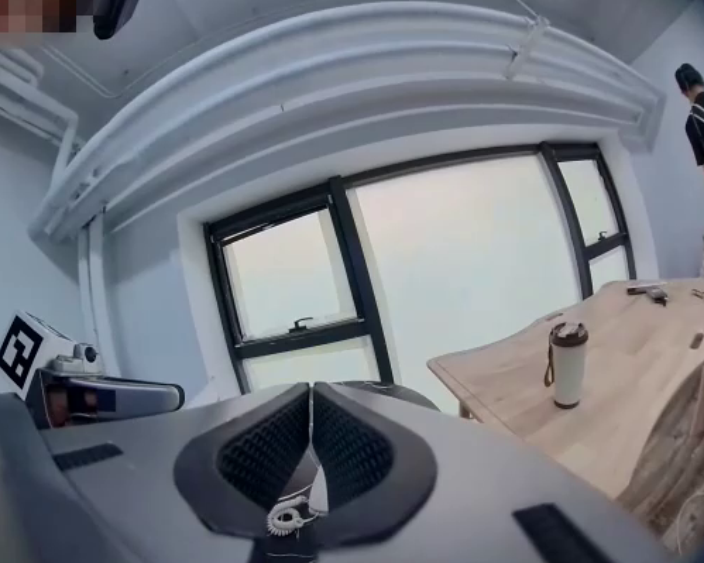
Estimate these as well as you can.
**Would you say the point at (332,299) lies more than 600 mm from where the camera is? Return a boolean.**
true

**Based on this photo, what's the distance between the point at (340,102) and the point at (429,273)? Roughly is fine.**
1069 mm

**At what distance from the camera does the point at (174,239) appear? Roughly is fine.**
959 mm

